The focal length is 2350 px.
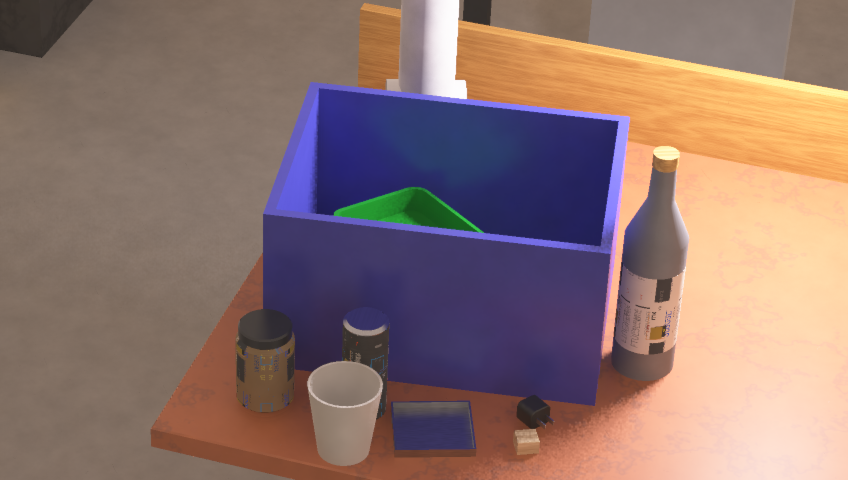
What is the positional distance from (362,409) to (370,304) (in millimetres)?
170

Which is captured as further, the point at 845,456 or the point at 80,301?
the point at 80,301

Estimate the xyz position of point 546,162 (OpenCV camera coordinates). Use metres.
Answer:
(0.153, -0.097, 2.946)

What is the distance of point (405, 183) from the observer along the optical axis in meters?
2.994

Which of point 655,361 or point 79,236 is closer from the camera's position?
point 655,361

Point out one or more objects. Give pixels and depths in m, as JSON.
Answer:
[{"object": "charger", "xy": [534, 412], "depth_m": 2.730}, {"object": "block", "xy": [526, 441], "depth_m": 2.698}]

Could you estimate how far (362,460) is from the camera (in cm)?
268.7

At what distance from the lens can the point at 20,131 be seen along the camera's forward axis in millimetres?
4661

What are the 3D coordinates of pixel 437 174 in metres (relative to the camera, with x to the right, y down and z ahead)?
(0.017, -0.083, 2.979)

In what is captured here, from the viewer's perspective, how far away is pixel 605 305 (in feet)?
8.883

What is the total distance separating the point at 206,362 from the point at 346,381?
0.218 metres

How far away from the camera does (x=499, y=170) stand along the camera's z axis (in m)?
2.962

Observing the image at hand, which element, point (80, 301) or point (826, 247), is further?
point (80, 301)

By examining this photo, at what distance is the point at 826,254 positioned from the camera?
306.5 cm

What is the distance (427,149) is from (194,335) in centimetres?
127.6

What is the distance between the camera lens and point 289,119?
186.53 inches

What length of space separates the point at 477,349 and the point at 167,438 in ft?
1.232

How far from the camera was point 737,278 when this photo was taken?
9.883 feet
